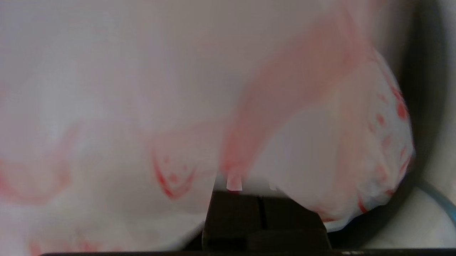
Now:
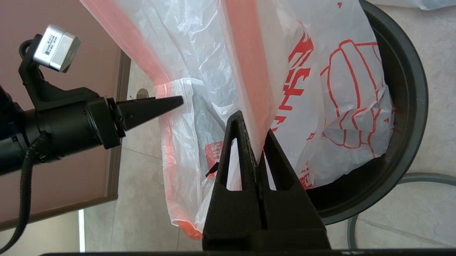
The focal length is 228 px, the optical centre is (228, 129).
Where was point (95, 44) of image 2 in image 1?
out of view
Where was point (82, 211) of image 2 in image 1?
out of view
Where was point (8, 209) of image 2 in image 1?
out of view
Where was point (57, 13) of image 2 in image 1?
out of view
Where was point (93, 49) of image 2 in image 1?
out of view
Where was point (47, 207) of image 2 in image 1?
out of view
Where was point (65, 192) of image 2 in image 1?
out of view
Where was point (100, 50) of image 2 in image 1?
out of view
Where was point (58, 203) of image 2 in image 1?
out of view
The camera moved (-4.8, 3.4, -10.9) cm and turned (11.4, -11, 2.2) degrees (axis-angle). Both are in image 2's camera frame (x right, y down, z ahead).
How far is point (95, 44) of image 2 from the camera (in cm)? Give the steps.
In image 1: out of view, so can't triangulate
Estimated depth ≈ 68.7 cm
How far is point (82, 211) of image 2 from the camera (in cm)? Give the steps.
In image 1: out of view, so can't triangulate
Estimated depth ≈ 93.3 cm
